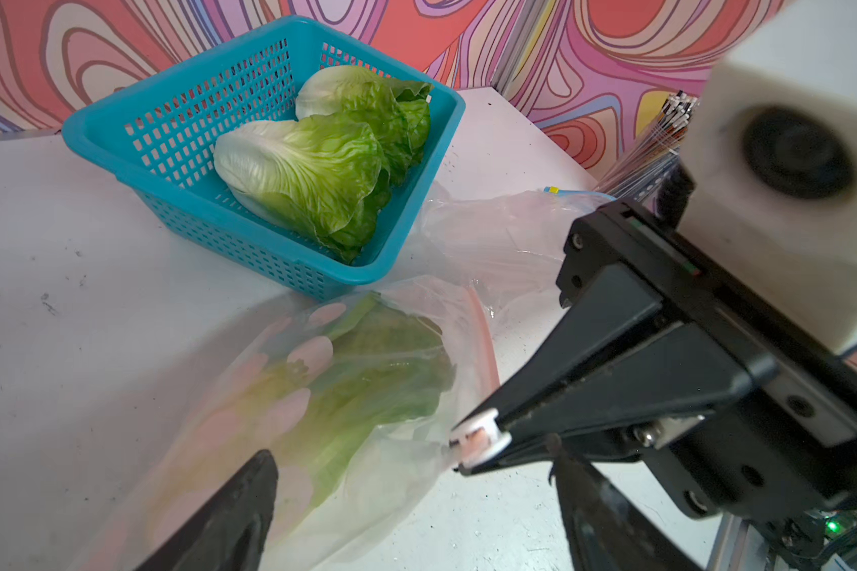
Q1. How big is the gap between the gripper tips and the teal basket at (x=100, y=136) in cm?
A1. roughly 33.7 centimeters

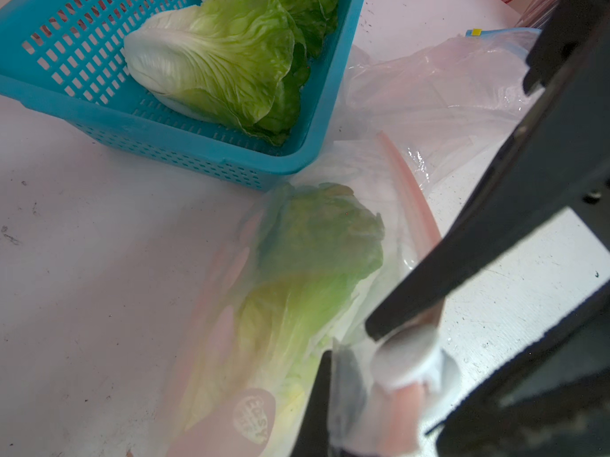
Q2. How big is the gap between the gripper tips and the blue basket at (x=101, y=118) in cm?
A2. roughly 22.4 centimeters

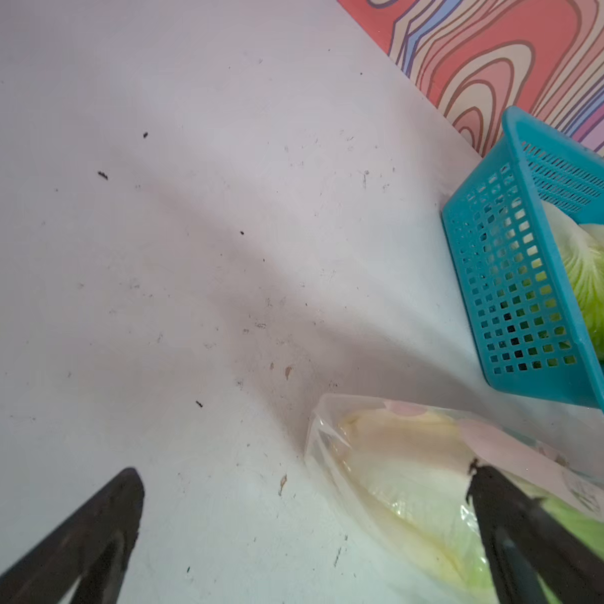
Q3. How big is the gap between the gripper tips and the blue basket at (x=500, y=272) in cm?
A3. roughly 28.7 centimeters

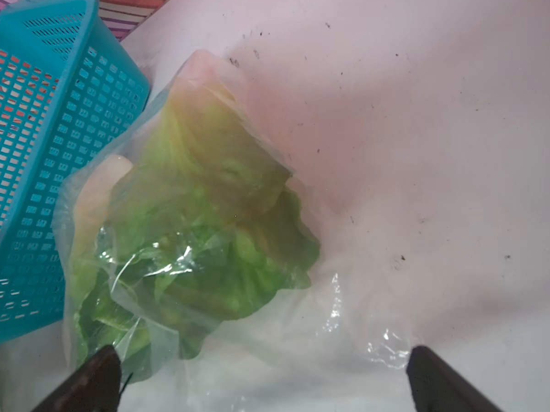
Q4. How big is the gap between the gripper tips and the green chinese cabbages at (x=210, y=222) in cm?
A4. roughly 8.8 centimeters

